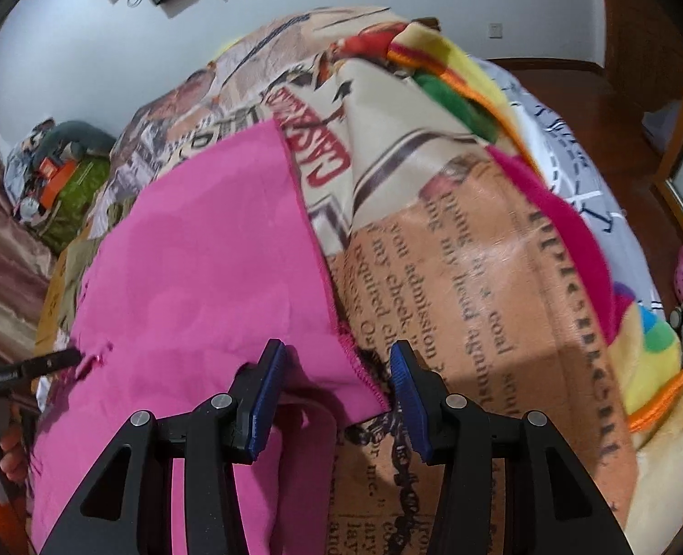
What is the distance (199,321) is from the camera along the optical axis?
0.15 m

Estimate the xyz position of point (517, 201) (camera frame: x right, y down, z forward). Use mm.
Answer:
(86, -37, 114)

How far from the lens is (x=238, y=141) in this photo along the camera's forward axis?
0.21 meters

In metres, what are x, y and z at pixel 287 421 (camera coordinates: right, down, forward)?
(-0.024, 0.064, 0.112)

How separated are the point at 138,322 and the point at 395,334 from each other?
0.18 meters

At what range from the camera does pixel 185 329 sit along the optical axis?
15.2 centimetres

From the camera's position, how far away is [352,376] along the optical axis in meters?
0.11

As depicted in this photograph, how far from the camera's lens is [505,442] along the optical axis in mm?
61

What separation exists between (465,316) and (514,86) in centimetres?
24.9

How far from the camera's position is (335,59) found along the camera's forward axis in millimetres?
193

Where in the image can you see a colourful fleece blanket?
[599, 264]

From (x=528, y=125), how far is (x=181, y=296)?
29.1 cm

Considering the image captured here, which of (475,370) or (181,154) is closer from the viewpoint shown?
(475,370)

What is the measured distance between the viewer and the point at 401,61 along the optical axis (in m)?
0.21

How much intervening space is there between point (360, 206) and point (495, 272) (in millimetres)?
80

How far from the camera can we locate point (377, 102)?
0.513ft

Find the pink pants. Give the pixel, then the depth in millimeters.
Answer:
[199, 269], 175 millimeters

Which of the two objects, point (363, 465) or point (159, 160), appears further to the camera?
point (159, 160)
